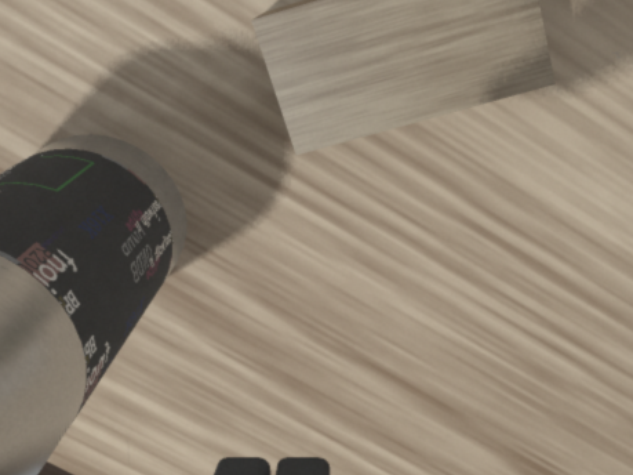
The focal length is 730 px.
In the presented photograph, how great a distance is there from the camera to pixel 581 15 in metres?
0.181

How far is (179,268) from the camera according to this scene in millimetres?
219

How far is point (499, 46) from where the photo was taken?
0.166m

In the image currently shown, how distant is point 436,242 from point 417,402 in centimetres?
5.5

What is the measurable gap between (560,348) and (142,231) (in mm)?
127

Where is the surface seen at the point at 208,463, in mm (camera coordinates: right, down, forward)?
(-35, 74, 246)

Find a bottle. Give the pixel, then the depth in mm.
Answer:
(35, 308), 134 mm

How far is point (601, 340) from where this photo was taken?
21.6cm

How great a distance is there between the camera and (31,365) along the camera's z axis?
0.128m

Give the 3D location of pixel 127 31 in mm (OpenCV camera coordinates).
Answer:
(-50, -54, 194)

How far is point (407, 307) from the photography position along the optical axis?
0.714ft

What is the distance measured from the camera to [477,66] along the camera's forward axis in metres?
0.168

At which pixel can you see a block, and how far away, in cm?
(407,46), 16.8 cm

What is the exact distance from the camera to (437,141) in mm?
197
